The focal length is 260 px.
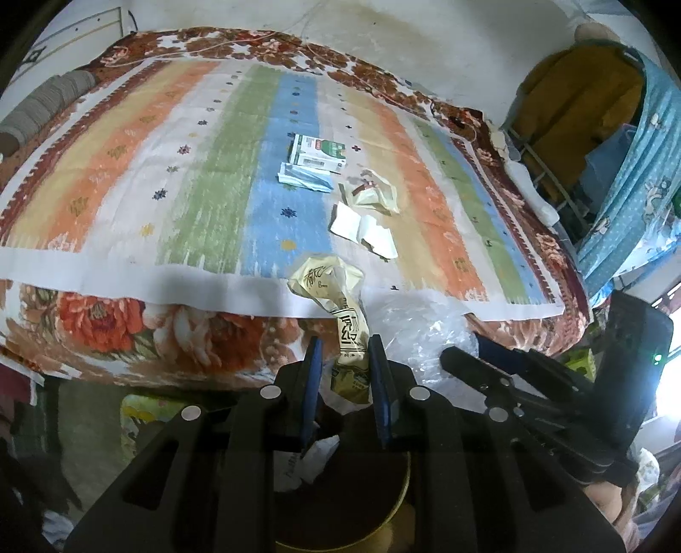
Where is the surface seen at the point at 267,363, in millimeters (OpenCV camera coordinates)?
(-83, 89, 265)

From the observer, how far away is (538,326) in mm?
504

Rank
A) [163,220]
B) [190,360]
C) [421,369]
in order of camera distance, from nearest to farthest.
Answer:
[421,369], [190,360], [163,220]

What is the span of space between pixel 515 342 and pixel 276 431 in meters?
0.533

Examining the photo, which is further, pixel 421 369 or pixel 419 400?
pixel 421 369

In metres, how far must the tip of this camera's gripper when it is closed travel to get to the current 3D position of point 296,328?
0.159

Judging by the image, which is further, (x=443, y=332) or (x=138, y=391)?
(x=138, y=391)

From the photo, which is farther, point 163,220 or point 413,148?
point 413,148

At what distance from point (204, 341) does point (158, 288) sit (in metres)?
0.076

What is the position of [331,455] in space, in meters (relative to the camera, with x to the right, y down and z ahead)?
(-0.027, 0.358, 0.450)

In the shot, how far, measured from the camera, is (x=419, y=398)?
0.244 ft

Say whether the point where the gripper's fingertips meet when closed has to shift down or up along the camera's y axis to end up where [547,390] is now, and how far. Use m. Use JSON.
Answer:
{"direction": "down", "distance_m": 0.050}

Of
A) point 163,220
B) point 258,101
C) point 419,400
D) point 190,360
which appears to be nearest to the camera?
point 419,400

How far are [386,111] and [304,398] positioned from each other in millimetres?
964

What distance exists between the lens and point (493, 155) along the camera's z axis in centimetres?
104.2

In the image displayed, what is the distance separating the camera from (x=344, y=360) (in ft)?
0.358

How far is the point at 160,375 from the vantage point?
284mm

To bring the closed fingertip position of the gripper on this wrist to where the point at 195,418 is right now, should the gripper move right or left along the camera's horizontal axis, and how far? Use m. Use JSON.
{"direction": "left", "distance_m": 0.046}

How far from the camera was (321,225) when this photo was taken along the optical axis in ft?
1.219

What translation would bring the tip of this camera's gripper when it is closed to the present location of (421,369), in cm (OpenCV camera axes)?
(4.9, 2.1, 2.3)

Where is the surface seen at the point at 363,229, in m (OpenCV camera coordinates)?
(0.029, -0.077, 0.385)

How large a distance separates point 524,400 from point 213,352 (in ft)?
0.892

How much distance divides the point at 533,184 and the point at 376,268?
4.002ft

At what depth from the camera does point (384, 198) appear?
0.423 meters

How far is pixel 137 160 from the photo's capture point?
28.7cm

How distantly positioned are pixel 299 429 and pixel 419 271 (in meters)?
0.362

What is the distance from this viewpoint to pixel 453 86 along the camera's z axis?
988mm
